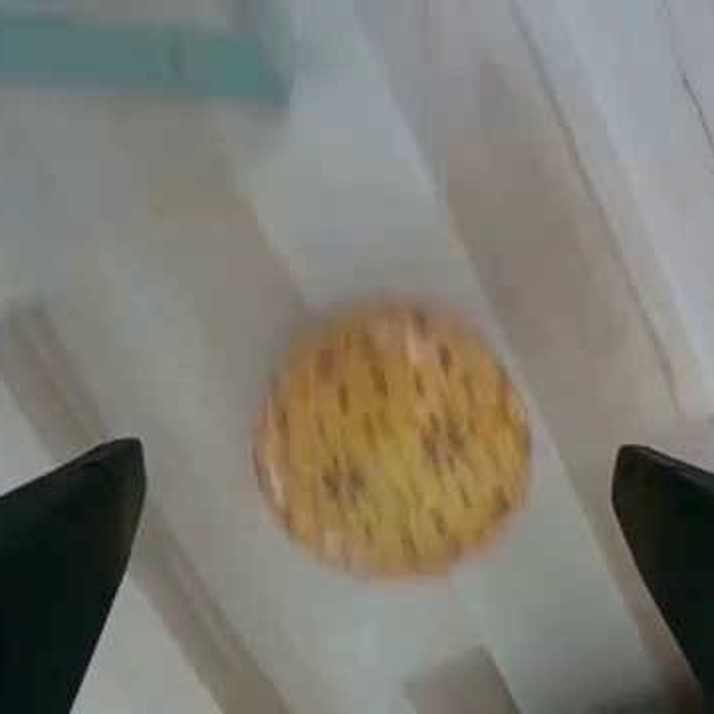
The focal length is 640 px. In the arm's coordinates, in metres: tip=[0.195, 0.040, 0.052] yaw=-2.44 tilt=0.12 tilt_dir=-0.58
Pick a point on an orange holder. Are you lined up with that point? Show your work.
Orange holder: at (393, 437)
Where the gripper would land: (374, 410)
Offset right in the image ≈ 0.004 m
Offset up in the image ≈ -0.006 m
Image right, in the arm's axes = (cos(yaw), sin(yaw)) = (cos(-2.44), sin(-2.44)) = (-0.764, -0.645)
Image up, in the arm's axes = (-sin(yaw), cos(yaw)) = (0.645, -0.764)
Move = offset right × image right + offset up × image up = 0.004 × (-0.764, -0.645) + (-0.006) × (0.645, -0.764) = (-0.007, 0.002) m
Goal = tip + move = (0.195, 0.040) + (-0.007, 0.002) = (0.188, 0.042) m
Distance to move = √((-0.007)² + 0.002²) = 0.007 m
Lined up (within 0.02 m)? 0.007 < 0.02, so yes
